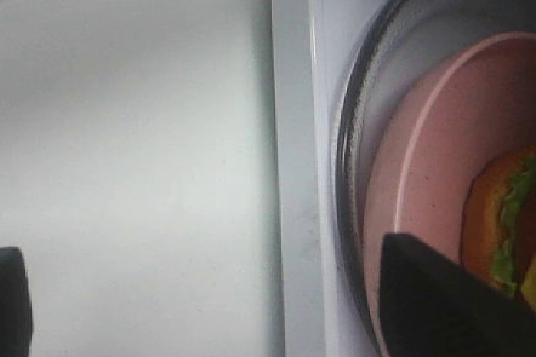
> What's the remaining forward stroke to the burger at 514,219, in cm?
15.0
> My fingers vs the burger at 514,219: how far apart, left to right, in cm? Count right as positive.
14.4
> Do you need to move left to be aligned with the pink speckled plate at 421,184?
No
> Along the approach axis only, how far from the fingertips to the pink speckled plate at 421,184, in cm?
16.6
